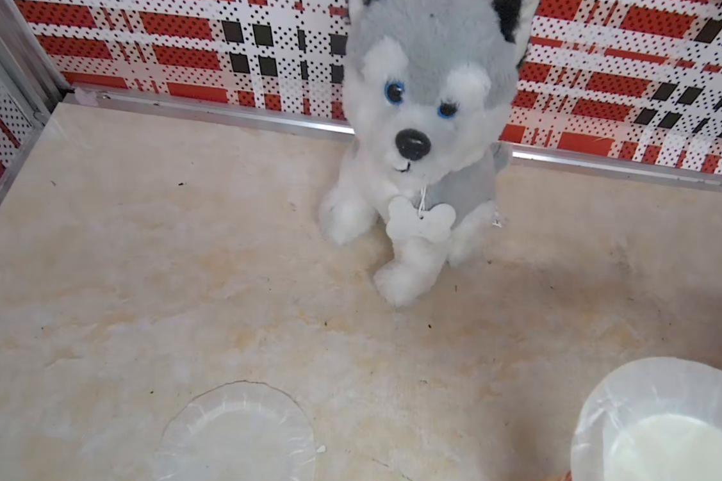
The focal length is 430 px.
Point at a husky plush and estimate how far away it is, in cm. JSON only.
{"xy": [438, 39], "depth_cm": 24.7}
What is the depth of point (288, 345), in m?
0.377
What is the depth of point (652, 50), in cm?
45.4
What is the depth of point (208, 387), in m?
0.354
